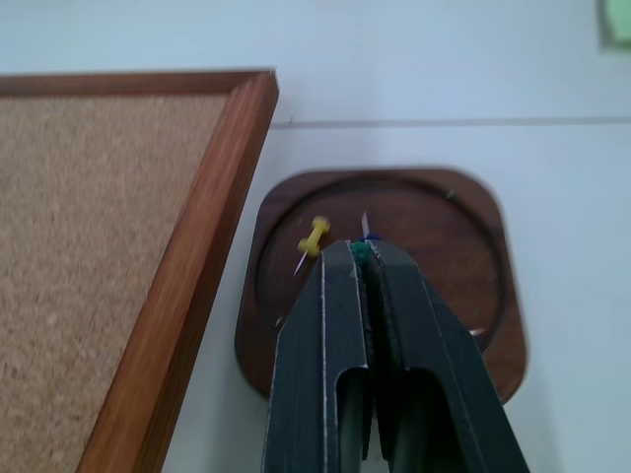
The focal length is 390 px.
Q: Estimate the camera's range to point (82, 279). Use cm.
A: Looks like 15.0 centimetres.
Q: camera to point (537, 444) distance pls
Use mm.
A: The depth is 110 millimetres.
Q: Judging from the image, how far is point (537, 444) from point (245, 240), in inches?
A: 4.7 inches
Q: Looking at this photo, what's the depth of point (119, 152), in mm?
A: About 190 millimetres from the camera.
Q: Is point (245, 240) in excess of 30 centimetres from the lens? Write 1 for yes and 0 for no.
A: 0
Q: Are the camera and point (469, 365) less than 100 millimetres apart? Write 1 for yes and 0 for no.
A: 1
